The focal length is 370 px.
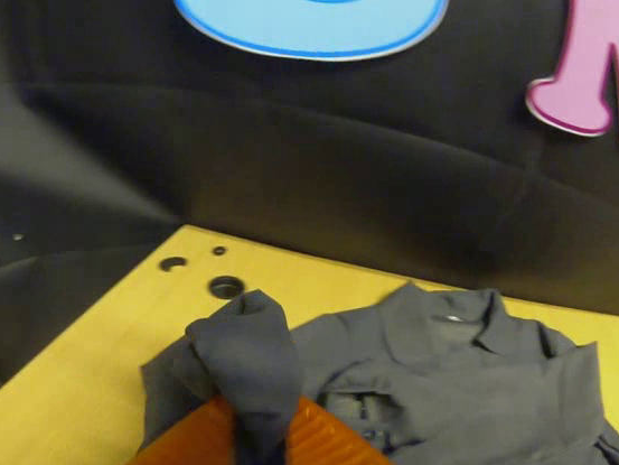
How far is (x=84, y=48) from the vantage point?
0.349 meters

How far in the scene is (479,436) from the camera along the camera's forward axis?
0.282 meters

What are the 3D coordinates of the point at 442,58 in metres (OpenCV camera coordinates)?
(0.140, -0.195, 0.305)

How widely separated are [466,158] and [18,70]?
2.138 ft

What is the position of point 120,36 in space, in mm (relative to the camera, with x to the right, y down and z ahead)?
(-224, -279, 336)

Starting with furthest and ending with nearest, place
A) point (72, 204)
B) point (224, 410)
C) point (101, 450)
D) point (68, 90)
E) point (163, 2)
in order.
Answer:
point (72, 204) > point (68, 90) > point (163, 2) > point (101, 450) > point (224, 410)

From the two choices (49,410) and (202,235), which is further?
(202,235)

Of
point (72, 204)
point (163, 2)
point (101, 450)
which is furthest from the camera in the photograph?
point (72, 204)

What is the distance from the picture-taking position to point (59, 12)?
310mm

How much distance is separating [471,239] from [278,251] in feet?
0.978

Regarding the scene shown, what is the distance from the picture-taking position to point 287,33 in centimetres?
31.2

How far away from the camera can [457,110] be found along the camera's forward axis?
340mm

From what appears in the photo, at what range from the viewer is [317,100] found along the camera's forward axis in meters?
0.367

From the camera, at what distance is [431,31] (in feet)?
0.940

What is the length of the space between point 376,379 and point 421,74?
1.172 feet

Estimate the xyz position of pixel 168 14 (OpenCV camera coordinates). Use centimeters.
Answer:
(-15.0, -28.4, 31.3)

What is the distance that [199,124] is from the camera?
417 mm

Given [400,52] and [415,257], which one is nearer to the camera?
[400,52]

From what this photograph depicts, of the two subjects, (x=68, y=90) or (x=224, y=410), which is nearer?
(x=224, y=410)

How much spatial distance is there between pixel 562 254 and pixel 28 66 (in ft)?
2.831

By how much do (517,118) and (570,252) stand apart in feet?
0.835

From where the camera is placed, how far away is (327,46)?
316 mm

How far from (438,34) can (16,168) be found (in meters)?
0.624
